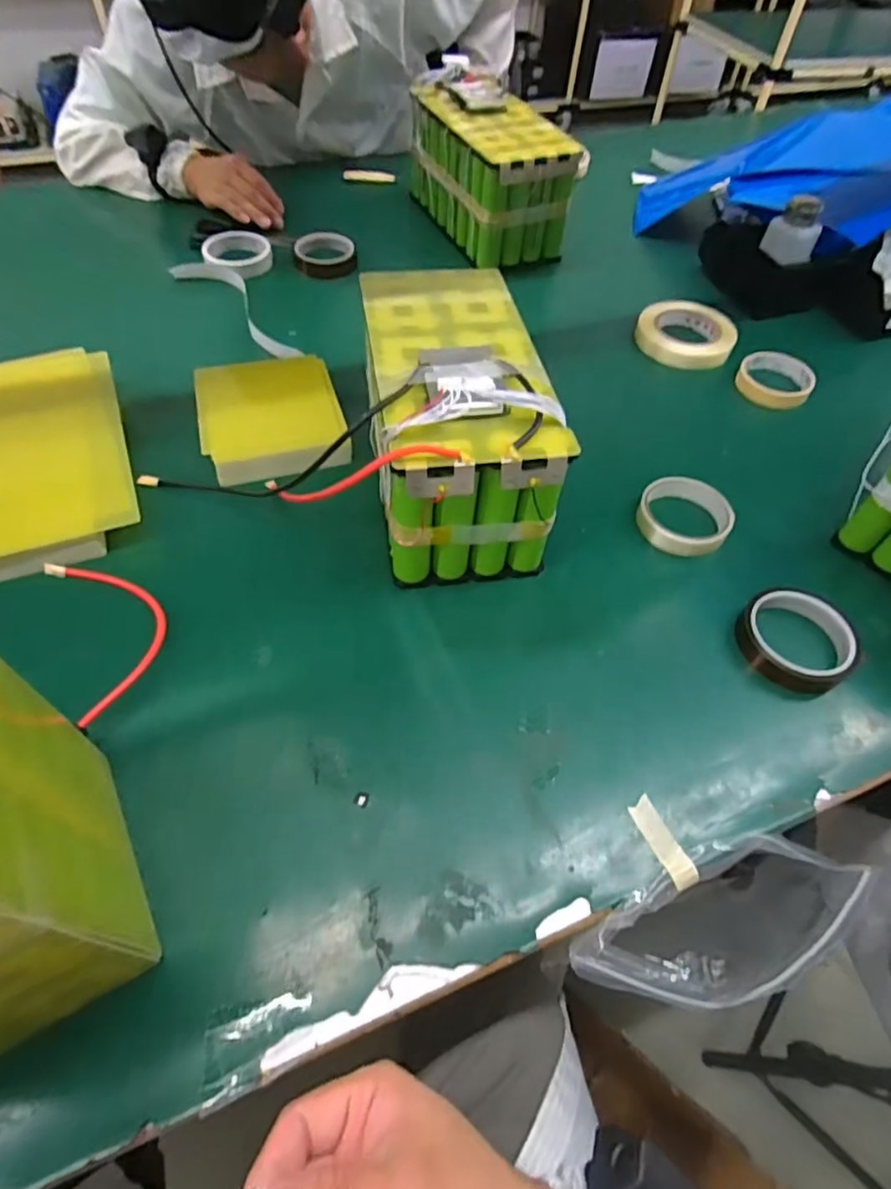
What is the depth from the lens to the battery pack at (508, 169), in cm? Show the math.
Edge pixels: (504, 93), (504, 269)
Actual size across the line of sight ≈ 25.9 cm
Size in pixels = 269 − 93 = 176 px
Focal length ≈ 600 px
Depth = focal length × actual size ÷ size in pixels = 600 × 25.9 ÷ 176 = 88.3 cm
